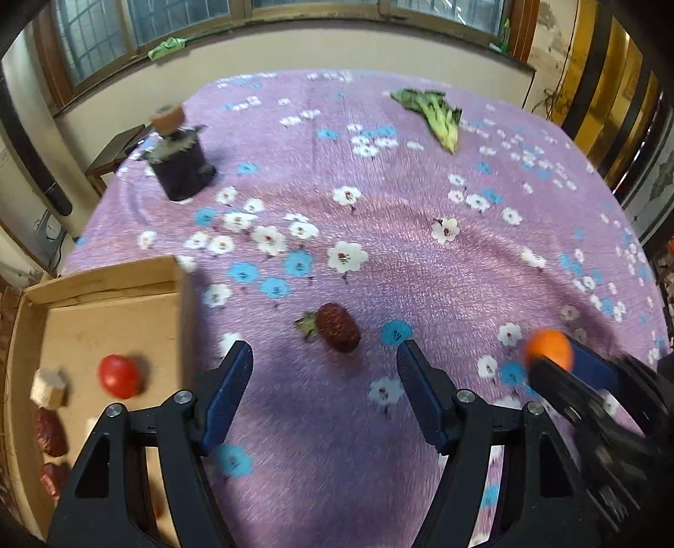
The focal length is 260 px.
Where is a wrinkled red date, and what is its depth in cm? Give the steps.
Position in the image: (335, 324)
Edge pixels: (322, 306), (353, 349)
Size in pixels = sqrt((353 - 322)^2 + (349 - 306)^2) = 53 px
Actual size ≈ 3.2 cm
Distance = focal length * actual size / size in pixels = 260 * 3.2 / 53 = 15.7 cm
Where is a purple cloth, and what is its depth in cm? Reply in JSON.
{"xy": [326, 459], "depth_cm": 12.1}
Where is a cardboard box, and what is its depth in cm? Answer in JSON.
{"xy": [132, 309], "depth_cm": 16.1}
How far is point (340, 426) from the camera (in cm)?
13.2
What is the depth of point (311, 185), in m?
0.208
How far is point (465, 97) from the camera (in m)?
0.380
